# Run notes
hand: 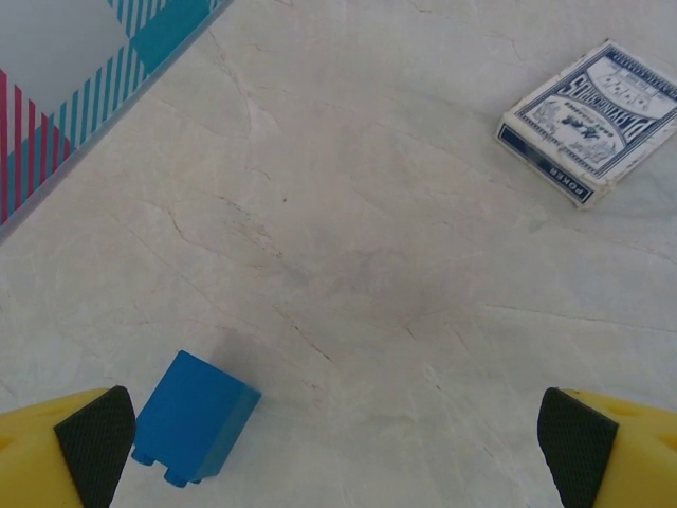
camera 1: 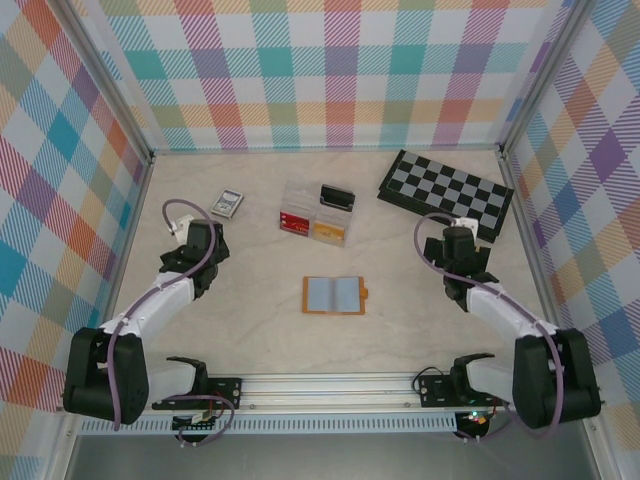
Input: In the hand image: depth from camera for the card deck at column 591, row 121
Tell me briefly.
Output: Around 22.0 cm.
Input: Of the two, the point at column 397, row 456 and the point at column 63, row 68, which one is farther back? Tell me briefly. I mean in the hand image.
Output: The point at column 63, row 68 lies farther out.
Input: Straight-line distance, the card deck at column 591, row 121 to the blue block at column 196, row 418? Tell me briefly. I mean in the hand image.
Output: Around 24.2 cm, point to point.
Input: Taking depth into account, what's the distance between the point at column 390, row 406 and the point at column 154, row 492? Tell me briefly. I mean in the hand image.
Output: Straight line: 10.9 cm.
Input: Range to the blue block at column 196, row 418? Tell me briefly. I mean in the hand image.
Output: Estimated at 16.0 cm.
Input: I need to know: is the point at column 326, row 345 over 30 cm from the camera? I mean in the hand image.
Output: no
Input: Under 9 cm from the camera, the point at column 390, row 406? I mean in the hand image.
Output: no
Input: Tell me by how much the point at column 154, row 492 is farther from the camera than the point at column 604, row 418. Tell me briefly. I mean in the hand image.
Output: By about 10.5 cm.
